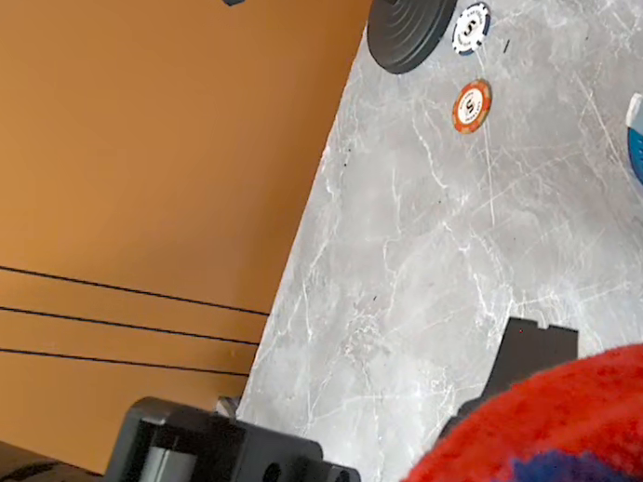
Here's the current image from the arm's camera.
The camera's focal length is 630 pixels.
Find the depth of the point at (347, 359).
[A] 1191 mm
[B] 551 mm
[B]
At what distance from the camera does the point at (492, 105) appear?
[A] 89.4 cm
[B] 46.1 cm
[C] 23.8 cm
[B]
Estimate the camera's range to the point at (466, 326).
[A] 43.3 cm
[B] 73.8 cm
[A]
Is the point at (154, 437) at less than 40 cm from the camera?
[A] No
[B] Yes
[B]
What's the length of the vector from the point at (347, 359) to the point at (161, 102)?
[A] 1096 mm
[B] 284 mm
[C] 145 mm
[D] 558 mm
[B]
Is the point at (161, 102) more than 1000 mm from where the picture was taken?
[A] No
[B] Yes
[A]
